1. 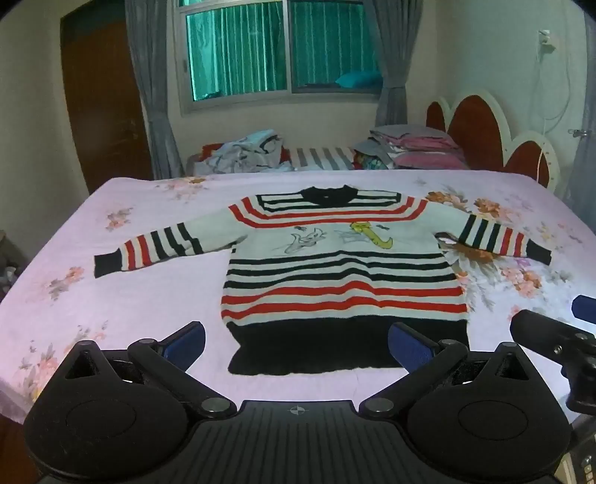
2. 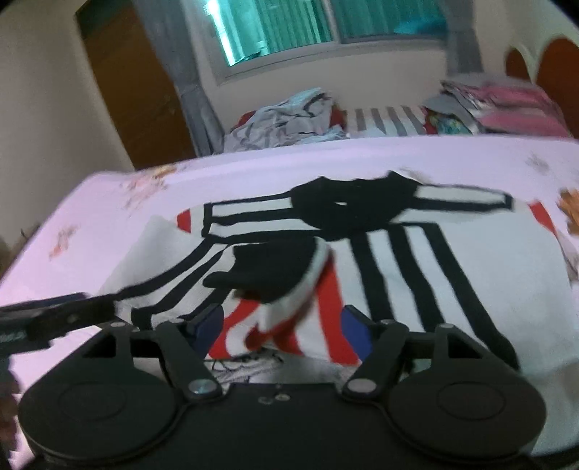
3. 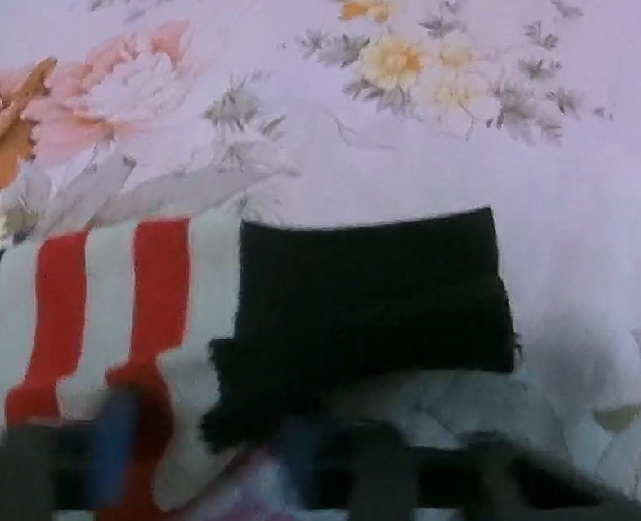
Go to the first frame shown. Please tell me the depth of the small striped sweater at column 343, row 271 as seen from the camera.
0.483 m.

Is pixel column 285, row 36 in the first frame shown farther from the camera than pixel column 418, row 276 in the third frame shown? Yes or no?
Yes.

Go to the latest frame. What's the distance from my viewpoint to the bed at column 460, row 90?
0.216 m.

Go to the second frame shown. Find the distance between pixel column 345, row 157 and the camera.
0.397 m.

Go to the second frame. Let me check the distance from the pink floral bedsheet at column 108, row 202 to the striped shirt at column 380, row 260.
0.611 m.

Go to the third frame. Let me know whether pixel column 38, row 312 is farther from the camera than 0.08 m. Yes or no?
Yes.

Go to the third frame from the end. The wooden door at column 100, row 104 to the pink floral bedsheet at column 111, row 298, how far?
2.271 m.

